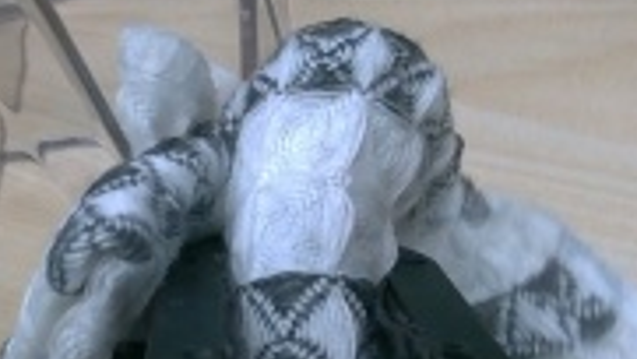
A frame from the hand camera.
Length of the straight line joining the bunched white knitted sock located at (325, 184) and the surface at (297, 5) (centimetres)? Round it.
about 14 centimetres

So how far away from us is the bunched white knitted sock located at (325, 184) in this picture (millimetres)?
about 87 millimetres

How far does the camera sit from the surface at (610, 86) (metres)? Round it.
about 0.18 metres

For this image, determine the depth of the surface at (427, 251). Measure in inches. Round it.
about 4 inches

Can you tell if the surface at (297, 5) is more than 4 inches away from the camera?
yes

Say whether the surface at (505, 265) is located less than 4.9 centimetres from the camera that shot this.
no

